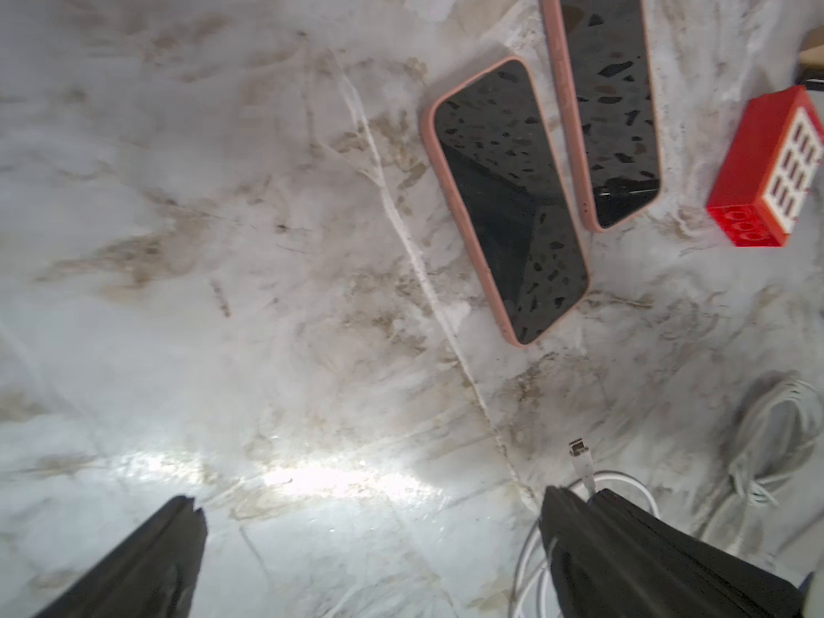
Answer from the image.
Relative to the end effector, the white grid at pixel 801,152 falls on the right.
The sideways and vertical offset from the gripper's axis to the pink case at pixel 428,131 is 2.9 cm right and 7.5 cm up.
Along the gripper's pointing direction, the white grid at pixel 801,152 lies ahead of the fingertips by 24.7 cm.
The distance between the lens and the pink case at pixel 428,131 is 19.0 cm.
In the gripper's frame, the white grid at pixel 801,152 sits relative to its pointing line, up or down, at 5.5 cm up.
